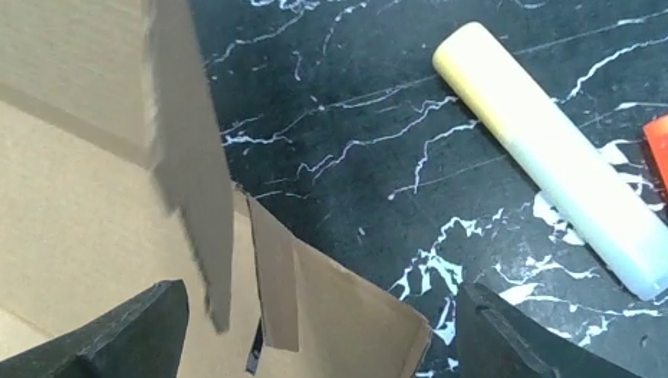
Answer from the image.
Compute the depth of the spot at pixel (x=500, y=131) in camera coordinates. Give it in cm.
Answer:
22.7
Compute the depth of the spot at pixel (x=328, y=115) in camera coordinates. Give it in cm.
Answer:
25.8
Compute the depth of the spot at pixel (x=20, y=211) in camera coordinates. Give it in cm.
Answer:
25.2
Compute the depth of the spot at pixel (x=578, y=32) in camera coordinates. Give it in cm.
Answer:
24.2
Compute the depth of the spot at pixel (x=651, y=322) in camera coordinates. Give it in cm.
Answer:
21.4
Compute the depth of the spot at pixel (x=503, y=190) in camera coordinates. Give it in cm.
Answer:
23.6
